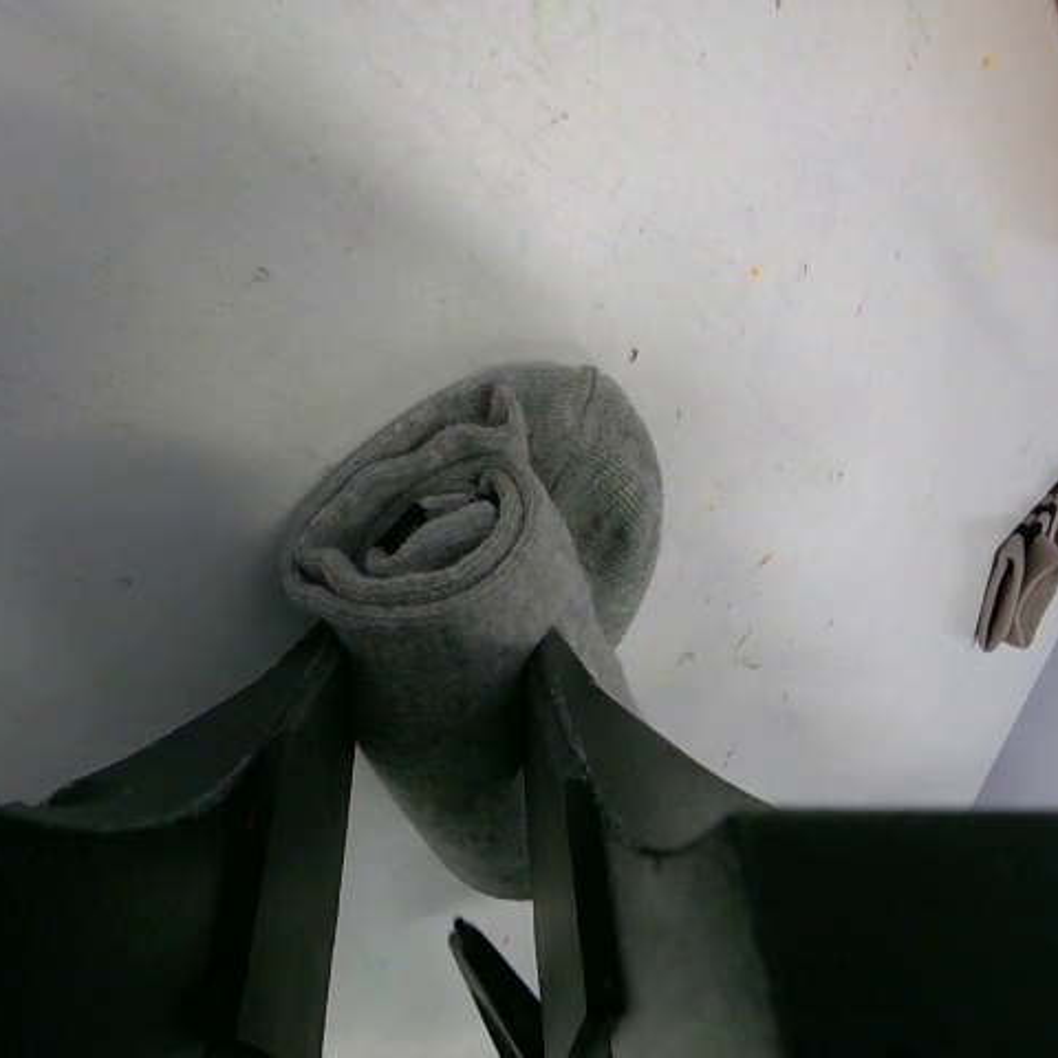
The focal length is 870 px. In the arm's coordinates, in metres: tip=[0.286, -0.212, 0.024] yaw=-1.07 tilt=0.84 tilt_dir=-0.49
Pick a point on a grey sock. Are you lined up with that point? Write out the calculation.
Grey sock: pixel (492, 523)
Spot straight below the gripper: (385, 600)
Offset right in the image ≈ 0.004 m
Offset up in the image ≈ 0.024 m
Image right, in the arm's axes = (cos(yaw), sin(yaw)) = (cos(-1.07), sin(-1.07)) = (0.480, -0.877)
Image up, in the arm's axes = (-sin(yaw), cos(yaw)) = (0.877, 0.480)
Move = offset right · image right + offset up · image up = 0.004 · (0.480, -0.877) + 0.024 · (0.877, 0.480) = (0.023, 0.008) m
Target = tip + move = (0.286, -0.212) + (0.023, 0.008) = (0.309, -0.204) m
Length of the move = √(0.023² + 0.008²) = 0.024 m
Lined up (within 0.02 m)? 0.024 ≥ 0.02, so no
